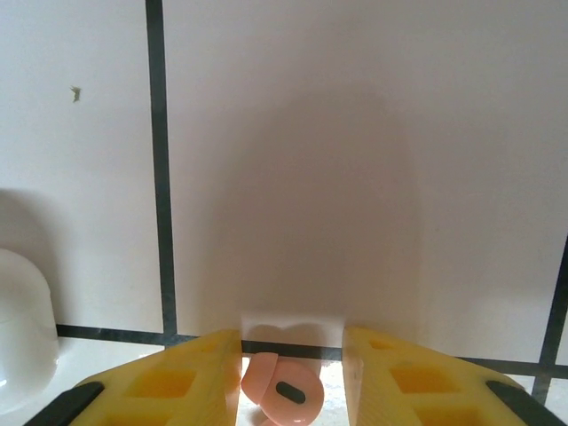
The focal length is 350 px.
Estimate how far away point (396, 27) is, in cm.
7.4
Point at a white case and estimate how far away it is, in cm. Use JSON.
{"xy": [18, 328], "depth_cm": 8.5}
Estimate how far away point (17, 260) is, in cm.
8.8
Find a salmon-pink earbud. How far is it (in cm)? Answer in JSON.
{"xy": [282, 399], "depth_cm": 8.9}
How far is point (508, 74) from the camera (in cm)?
7.4
